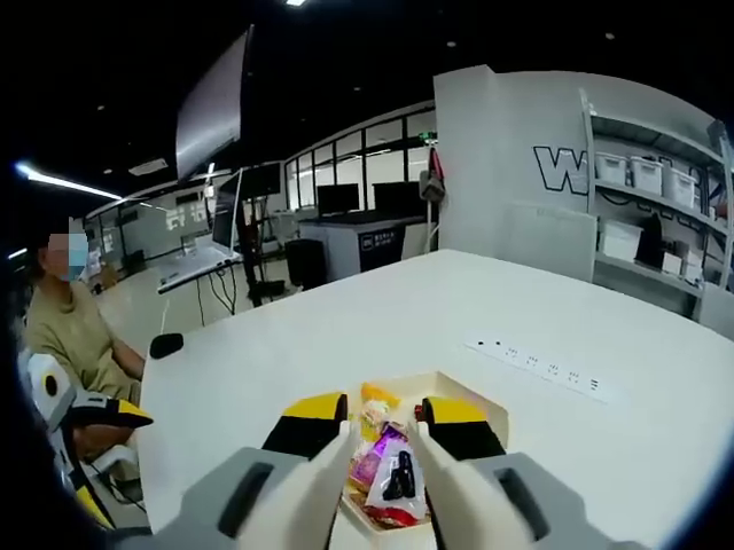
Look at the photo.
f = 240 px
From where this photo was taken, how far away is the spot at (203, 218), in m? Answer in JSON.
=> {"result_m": 4.398}
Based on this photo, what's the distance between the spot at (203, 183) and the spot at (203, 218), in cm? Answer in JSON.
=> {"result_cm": 90.3}
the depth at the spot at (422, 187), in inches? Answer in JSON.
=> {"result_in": 96.7}
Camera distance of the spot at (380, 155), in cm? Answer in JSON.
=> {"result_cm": 371.7}
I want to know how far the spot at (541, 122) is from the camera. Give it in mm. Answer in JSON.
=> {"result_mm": 1583}
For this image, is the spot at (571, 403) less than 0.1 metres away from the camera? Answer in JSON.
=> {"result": false}
